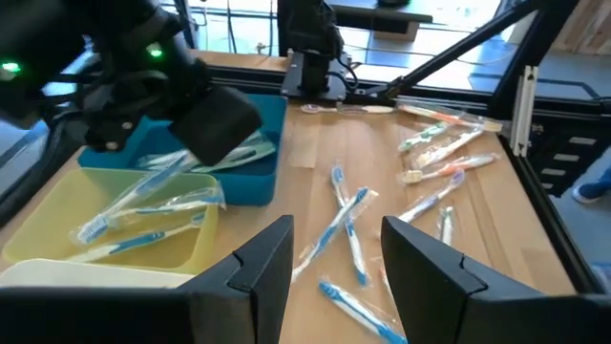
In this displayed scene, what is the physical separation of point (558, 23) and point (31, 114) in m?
0.65

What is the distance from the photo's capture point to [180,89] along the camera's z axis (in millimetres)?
246

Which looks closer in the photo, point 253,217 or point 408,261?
point 408,261

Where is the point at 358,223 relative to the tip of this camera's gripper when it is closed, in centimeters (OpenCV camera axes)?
(5.8, 4.6, 30.7)

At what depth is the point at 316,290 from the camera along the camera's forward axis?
1.149 feet

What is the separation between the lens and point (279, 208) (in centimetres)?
42.9

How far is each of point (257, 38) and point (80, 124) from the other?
9.064 feet

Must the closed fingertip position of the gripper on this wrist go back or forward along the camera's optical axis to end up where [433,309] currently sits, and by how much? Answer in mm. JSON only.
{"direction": "back", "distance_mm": 39}

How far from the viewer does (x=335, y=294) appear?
342mm

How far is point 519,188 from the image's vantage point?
479mm

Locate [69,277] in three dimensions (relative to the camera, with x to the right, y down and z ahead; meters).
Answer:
(-0.223, 0.096, 0.285)

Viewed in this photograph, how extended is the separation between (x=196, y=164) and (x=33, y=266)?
22.9cm

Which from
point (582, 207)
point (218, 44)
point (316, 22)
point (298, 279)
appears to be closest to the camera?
point (298, 279)

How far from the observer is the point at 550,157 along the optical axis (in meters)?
0.64

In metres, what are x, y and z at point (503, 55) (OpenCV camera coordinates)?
(1.809, -1.102, 2.831)

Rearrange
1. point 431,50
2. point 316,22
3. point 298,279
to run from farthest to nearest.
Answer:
1. point 431,50
2. point 316,22
3. point 298,279

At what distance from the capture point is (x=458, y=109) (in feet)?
1.98

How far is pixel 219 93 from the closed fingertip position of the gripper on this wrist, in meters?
0.18

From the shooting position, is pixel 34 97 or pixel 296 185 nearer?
pixel 34 97

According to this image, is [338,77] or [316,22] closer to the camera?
[316,22]

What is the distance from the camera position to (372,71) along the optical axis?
0.68 meters

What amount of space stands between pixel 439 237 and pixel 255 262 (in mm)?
388

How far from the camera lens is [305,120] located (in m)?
0.57

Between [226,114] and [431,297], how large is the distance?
19.6cm

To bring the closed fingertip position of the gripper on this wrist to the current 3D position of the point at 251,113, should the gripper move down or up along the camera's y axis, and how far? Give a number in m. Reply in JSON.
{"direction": "up", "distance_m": 0.066}

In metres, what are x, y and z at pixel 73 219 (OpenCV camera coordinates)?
(-0.286, 0.054, 0.373)

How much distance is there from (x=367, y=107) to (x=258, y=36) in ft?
8.13
